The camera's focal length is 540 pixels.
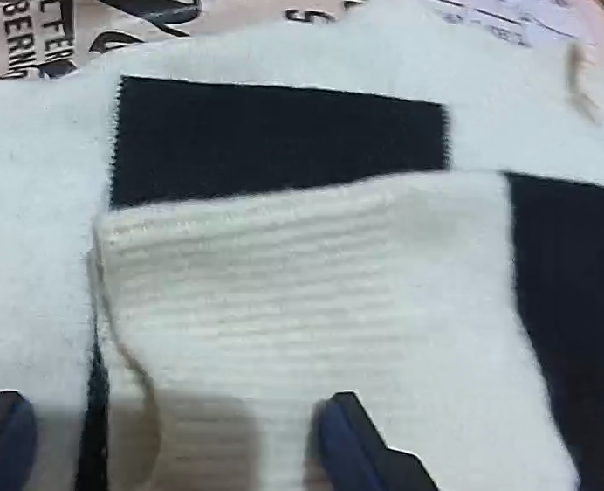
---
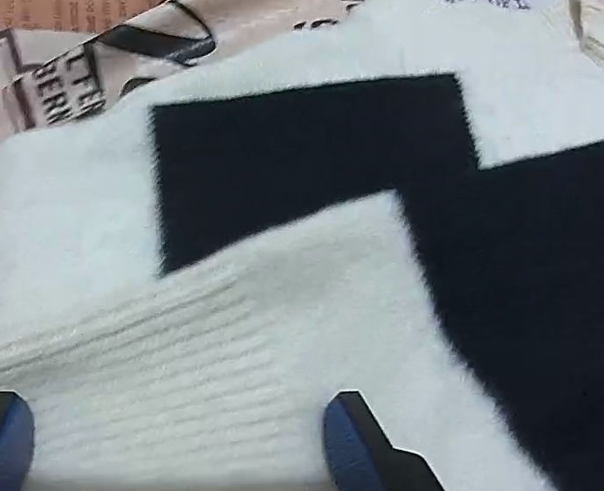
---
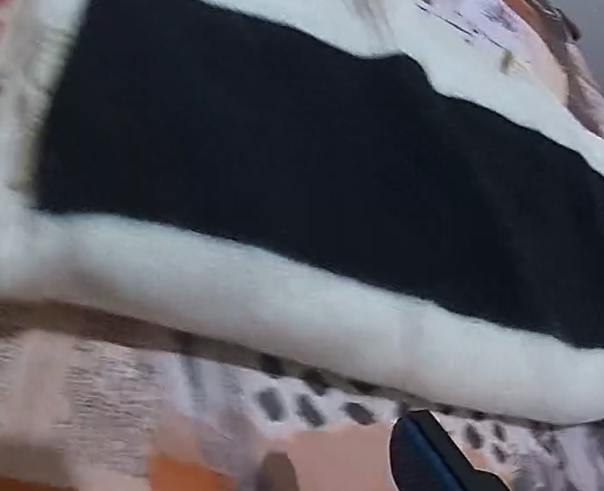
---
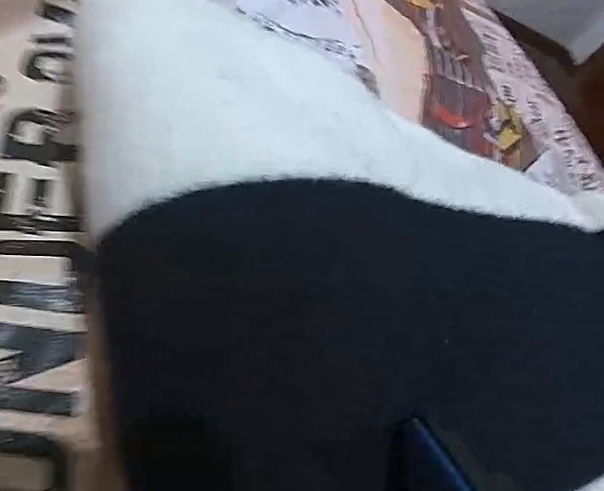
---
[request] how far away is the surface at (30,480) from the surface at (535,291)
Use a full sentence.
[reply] Taking depth into account, the surface at (535,291) and the surface at (30,480) are 6.3 inches apart.
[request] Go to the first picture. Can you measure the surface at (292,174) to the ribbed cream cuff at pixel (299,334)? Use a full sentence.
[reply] The surface at (292,174) and the ribbed cream cuff at pixel (299,334) sit about 1.8 inches from each other.
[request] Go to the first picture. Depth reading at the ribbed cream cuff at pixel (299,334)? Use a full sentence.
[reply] Seen from the camera, the ribbed cream cuff at pixel (299,334) lies at a depth of 4.7 inches.
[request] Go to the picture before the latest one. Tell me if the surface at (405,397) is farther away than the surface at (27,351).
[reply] yes
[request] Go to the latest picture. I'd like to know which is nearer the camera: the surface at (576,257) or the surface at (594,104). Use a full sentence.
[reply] Between the surface at (576,257) and the surface at (594,104), the one that comes first in depth is the surface at (576,257).
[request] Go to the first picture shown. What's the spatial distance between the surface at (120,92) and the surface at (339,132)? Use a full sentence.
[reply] Measured in 3D, the distance from the surface at (120,92) to the surface at (339,132) is 2.5 inches.
